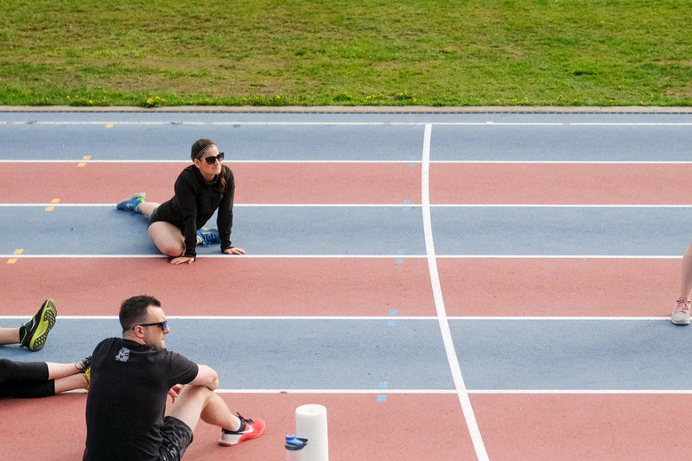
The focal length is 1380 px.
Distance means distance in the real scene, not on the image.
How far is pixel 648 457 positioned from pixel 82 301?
501 cm

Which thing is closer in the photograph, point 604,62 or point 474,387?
point 474,387

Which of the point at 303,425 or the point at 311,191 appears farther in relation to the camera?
the point at 311,191

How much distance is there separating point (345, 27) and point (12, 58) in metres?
4.30

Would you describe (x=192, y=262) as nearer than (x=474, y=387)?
No

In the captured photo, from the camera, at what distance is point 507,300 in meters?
11.0

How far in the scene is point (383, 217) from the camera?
1285 cm

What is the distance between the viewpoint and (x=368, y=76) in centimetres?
1709

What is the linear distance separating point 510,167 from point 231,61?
509 centimetres

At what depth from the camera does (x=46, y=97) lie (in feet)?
54.5

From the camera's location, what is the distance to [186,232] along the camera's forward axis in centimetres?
1196

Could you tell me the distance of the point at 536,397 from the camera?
939 centimetres

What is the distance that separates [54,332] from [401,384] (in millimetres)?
2855

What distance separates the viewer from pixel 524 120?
15544 millimetres

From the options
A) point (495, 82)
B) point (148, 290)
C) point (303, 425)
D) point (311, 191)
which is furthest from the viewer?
point (495, 82)

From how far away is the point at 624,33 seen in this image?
18.3 m

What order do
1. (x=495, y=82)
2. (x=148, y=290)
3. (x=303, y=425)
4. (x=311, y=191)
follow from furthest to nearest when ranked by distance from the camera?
(x=495, y=82) → (x=311, y=191) → (x=148, y=290) → (x=303, y=425)

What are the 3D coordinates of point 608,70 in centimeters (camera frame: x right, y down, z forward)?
(322, -197, 1688)

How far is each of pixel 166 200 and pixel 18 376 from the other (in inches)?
148

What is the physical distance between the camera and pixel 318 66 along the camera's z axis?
17.5m

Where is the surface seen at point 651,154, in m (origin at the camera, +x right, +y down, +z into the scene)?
(3.20, -0.80, 14.30)

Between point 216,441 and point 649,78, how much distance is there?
9.40m

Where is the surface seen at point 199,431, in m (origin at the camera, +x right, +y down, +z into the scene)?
(-0.96, 1.32, 9.15)
